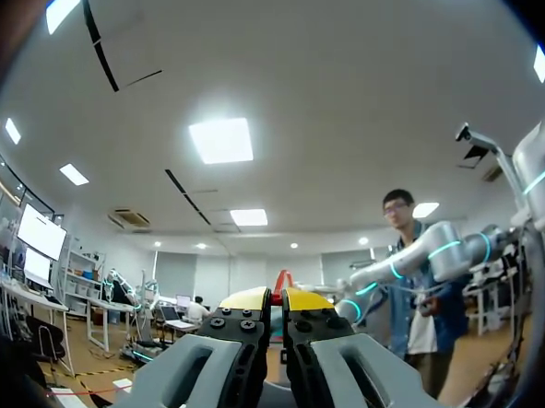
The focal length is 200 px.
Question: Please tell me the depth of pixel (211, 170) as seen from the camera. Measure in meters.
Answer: 2.34

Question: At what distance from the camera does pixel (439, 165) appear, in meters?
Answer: 2.09

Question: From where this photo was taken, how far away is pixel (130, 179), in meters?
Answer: 2.35

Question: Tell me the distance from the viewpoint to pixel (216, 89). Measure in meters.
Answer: 1.38

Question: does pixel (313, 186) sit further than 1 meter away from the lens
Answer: yes

